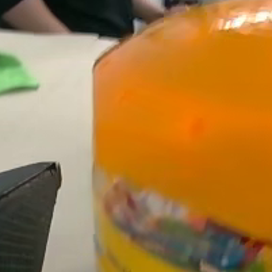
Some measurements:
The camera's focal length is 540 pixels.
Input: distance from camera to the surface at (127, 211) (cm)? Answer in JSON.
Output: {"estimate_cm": 14.3}
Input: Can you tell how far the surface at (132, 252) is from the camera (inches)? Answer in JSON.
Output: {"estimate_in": 5.8}
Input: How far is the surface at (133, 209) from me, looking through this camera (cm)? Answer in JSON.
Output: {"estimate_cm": 14.1}
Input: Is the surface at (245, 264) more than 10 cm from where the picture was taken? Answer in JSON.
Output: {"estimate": true}
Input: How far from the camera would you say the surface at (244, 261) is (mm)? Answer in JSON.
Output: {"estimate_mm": 126}
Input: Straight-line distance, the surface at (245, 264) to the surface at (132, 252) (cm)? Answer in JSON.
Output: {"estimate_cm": 3.4}
